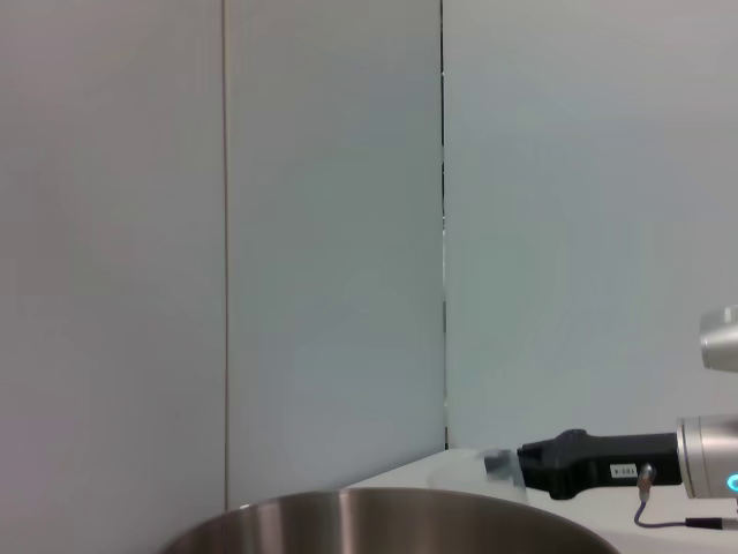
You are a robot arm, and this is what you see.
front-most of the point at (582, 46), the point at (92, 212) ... The point at (92, 212).
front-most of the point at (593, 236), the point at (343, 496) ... The point at (343, 496).
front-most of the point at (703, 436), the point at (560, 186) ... The point at (703, 436).
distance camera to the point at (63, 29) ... 526 millimeters.
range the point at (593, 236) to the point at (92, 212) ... 580 millimeters.
